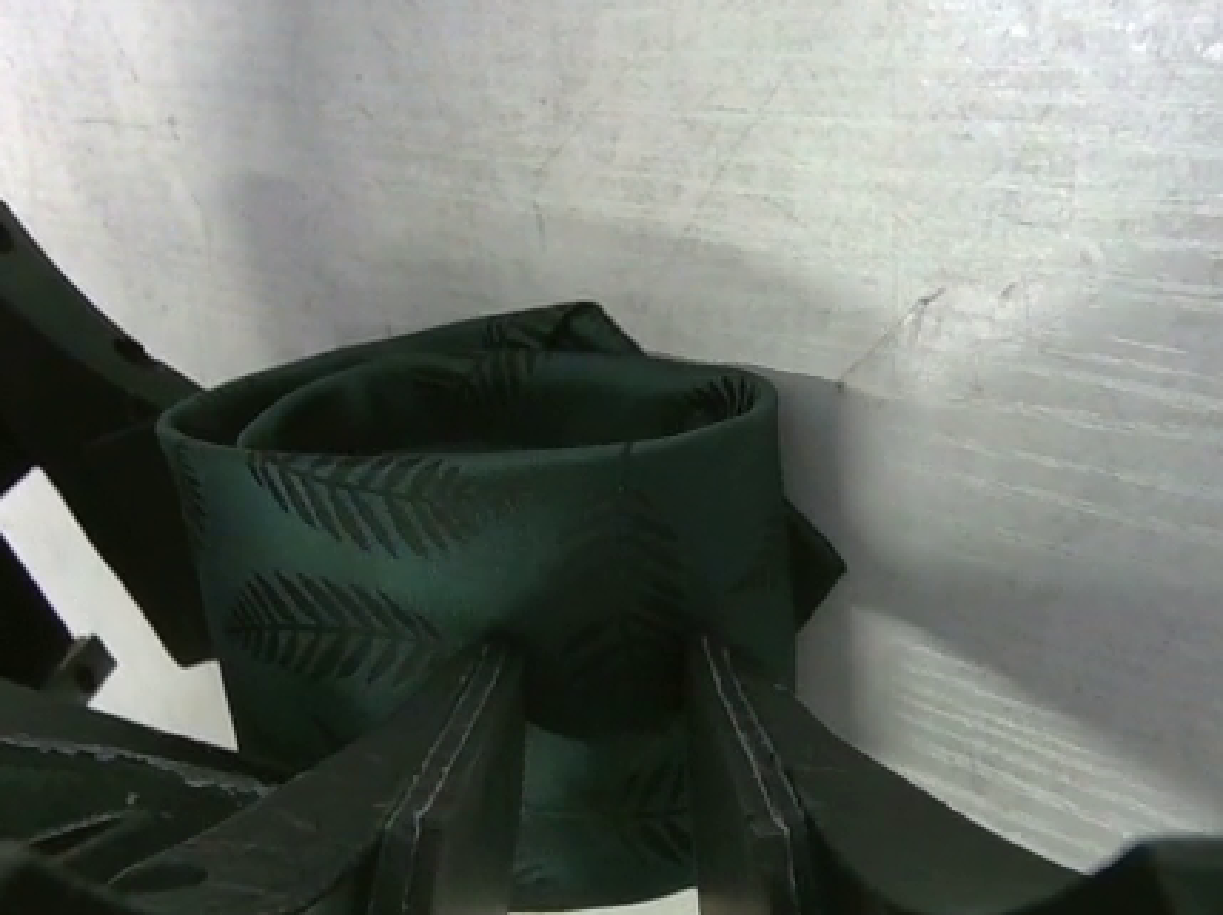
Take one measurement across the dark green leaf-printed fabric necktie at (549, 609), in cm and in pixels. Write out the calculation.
True span ≈ 8.8 cm
Endpoints: (226, 692), (823, 540)
Span in pixels = √((823 − 226)² + (692 − 540)²) = 616 px
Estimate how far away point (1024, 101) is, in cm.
11.7
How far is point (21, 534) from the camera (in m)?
0.461
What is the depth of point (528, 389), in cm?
17.3
